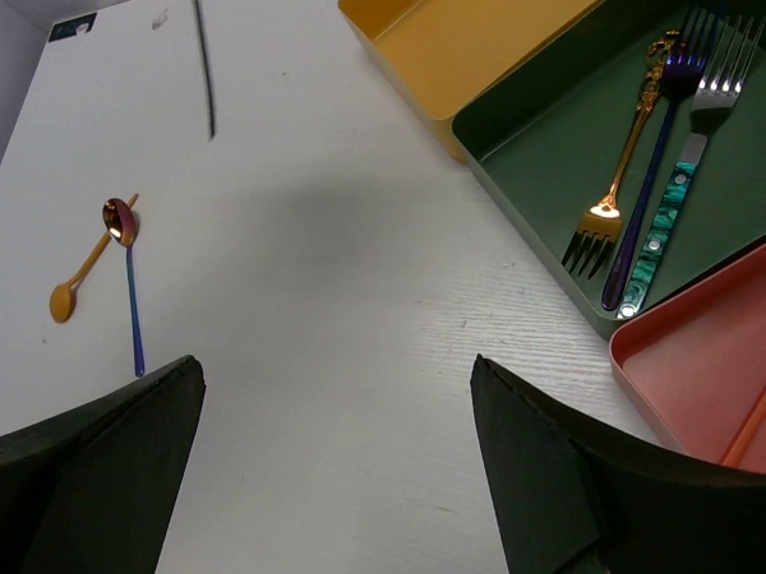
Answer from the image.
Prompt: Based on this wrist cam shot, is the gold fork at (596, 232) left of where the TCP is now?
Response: Nope

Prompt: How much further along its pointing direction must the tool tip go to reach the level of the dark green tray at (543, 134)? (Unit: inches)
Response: About 10.4 in

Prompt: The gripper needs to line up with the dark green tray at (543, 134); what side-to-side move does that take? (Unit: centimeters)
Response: Right 14.5 cm

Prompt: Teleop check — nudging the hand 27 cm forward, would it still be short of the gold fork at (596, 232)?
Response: Nope

